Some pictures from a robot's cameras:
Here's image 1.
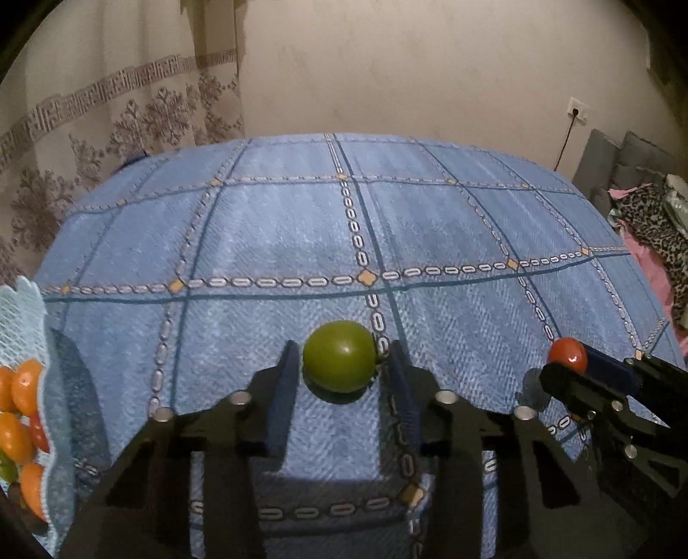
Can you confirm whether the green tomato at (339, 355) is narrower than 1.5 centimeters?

no

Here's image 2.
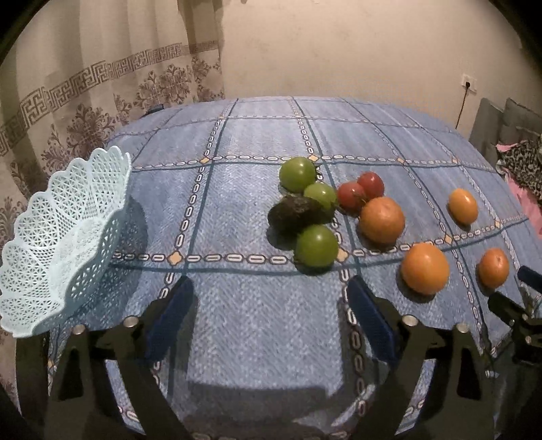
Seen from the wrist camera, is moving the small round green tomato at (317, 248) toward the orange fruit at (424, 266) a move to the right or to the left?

right

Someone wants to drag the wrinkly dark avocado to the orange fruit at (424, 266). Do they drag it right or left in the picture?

right

